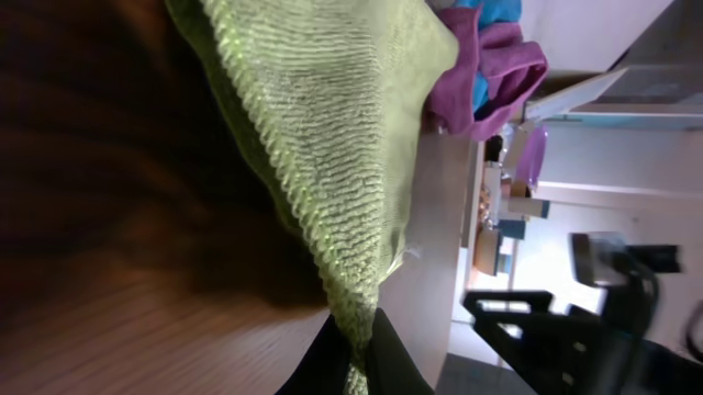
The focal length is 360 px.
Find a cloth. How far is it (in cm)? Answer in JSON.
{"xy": [509, 59], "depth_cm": 39.2}
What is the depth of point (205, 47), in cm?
10.2
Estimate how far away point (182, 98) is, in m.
0.108
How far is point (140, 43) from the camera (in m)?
0.093
